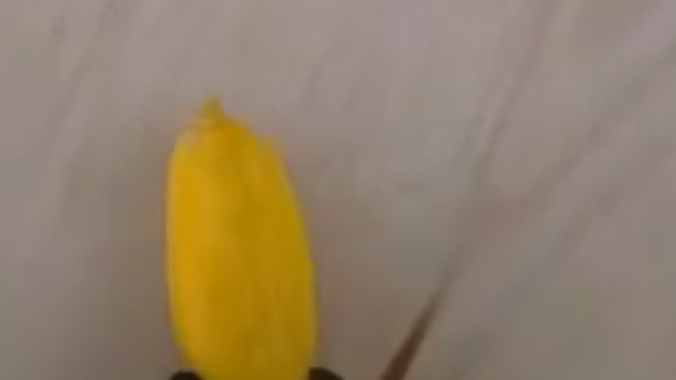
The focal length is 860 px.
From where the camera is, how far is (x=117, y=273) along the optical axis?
0.303 ft

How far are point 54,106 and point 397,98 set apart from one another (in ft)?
0.12

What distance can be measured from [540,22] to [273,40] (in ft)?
0.10

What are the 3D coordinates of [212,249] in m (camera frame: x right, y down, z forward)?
(-0.013, 0.006, 0.090)

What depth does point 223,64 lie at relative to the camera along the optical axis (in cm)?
9.4

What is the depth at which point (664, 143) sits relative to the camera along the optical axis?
104mm

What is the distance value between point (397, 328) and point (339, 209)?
15 millimetres

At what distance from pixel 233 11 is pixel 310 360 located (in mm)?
39

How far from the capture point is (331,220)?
9.7cm

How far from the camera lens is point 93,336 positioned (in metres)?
0.09

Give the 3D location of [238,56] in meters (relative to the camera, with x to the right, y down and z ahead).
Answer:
(-0.011, -0.015, 0.095)

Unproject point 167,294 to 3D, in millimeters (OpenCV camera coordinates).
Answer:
(-19, 12, 93)

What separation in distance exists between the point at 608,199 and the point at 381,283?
26mm

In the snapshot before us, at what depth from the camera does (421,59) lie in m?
0.10

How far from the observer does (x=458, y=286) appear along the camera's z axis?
99 mm

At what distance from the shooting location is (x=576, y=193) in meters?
0.10

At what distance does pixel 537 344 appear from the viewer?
101mm

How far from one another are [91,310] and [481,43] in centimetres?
5.2
